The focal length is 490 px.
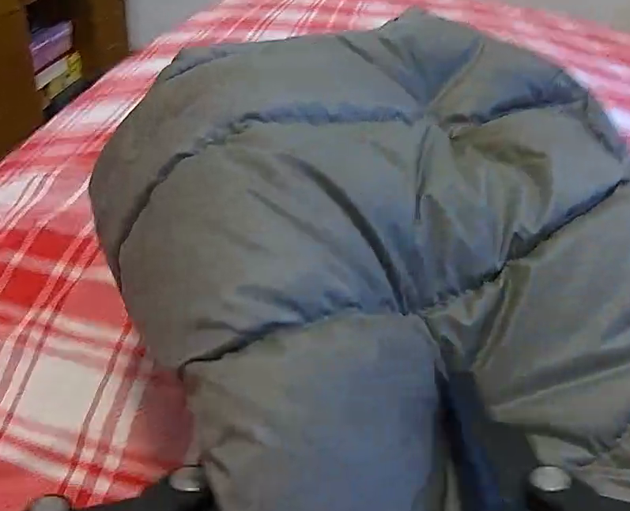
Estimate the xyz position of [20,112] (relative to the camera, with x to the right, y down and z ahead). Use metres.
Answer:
(-1.040, -0.494, 1.431)

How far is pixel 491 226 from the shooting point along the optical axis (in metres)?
0.134

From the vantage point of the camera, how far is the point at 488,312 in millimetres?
126

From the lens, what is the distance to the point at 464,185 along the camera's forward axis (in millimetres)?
137

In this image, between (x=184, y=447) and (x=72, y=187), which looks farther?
(x=72, y=187)

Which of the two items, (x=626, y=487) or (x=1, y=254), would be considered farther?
(x=1, y=254)

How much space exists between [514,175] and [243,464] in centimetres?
11.8

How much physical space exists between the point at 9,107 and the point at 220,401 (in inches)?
67.99

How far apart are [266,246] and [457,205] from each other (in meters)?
0.057

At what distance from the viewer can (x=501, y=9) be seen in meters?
1.075

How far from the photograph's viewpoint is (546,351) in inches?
4.66

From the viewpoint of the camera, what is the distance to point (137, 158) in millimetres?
139

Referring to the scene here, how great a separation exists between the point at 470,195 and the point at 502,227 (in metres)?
0.014

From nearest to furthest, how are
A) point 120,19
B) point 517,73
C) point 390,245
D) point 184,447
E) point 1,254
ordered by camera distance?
point 390,245, point 517,73, point 184,447, point 1,254, point 120,19

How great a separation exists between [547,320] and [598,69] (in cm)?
82.9

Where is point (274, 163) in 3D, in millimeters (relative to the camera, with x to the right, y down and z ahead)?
(-10, -22, 117)

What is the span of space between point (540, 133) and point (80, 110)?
50.1 cm

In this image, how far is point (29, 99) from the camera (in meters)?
1.462

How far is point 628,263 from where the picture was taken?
0.128 metres

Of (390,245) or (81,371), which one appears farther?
(81,371)

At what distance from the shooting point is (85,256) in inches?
11.70

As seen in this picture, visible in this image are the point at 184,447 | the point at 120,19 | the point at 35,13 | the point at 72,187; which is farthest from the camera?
the point at 120,19

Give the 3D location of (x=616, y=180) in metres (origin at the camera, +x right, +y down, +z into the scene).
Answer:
(0.107, -0.028, 0.149)
